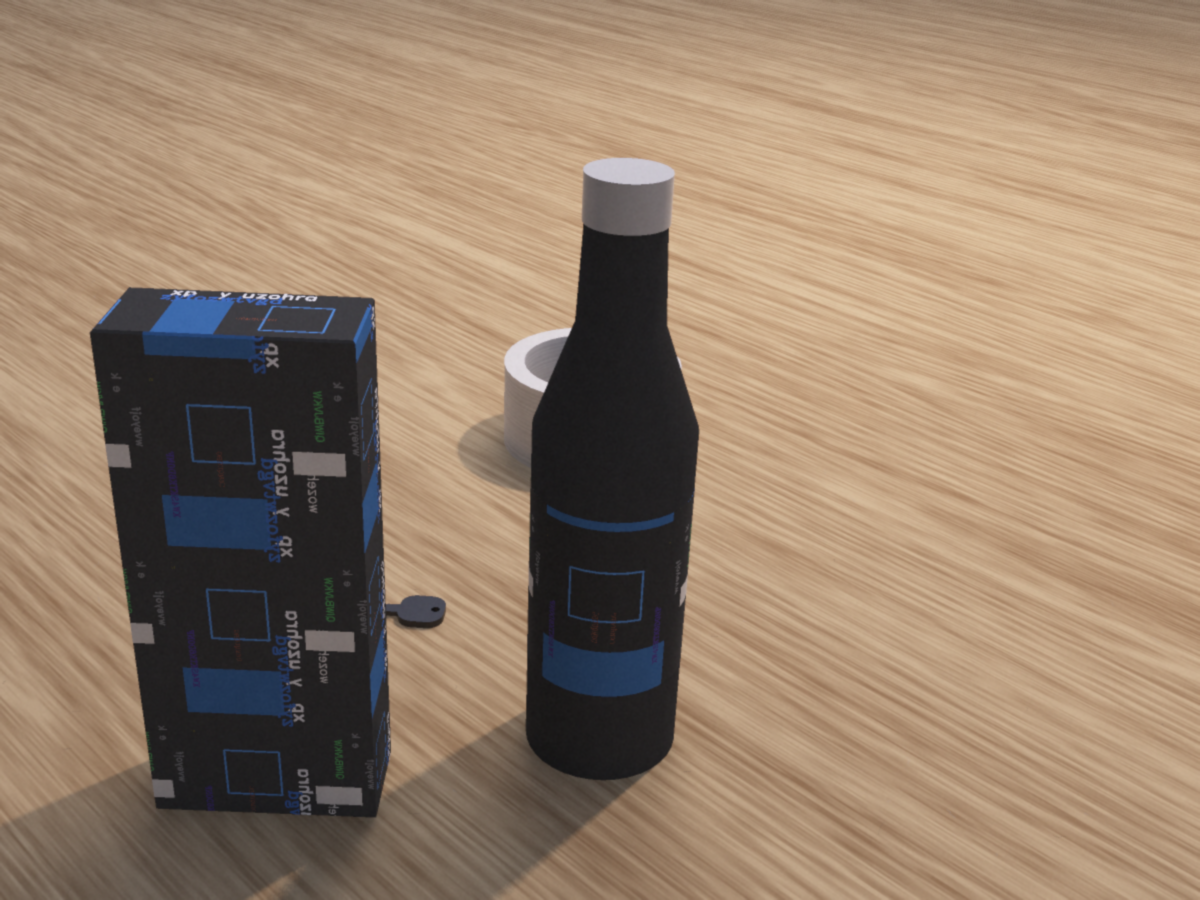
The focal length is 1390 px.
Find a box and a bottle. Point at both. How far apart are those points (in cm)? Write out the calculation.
Box: pixel (251, 544), depth ≈ 45.6 cm
Bottle: pixel (612, 496), depth ≈ 47.6 cm
Difference in the image plane ≈ 12.0 cm
Depth difference = 47.6 − 45.6 = 2.0 cm
Straight-line distance = √(difference in the image plane² + depth difference²) = √(12.0² + 2.0²) = 12.2 cm
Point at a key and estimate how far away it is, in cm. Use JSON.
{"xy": [418, 611], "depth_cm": 62.3}
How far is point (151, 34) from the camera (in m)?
1.701
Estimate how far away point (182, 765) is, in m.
0.499
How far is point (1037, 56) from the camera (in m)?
1.807
